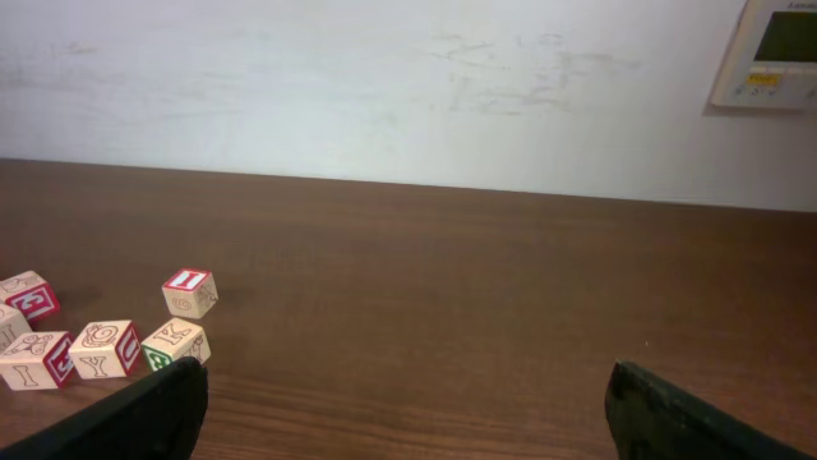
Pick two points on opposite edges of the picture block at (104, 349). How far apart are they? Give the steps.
Physical size ≈ 3.9 cm
Opposite edges: (103, 322), (106, 377)
Size in pixels = sqrt((106 - 103)^2 + (377 - 322)^2) = 55 px
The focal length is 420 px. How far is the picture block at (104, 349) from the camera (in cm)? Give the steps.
Distance from the camera = focal length * physical size / size in pixels = 420 * 3.9 / 55 = 29.8 cm
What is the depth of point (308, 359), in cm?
32.2
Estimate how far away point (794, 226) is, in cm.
54.1
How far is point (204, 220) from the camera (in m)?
0.514
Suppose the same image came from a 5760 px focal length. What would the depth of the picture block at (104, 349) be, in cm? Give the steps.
Distance from the camera = focal length * physical size / size in pixels = 5760 * 3.9 / 55 = 408.4 cm
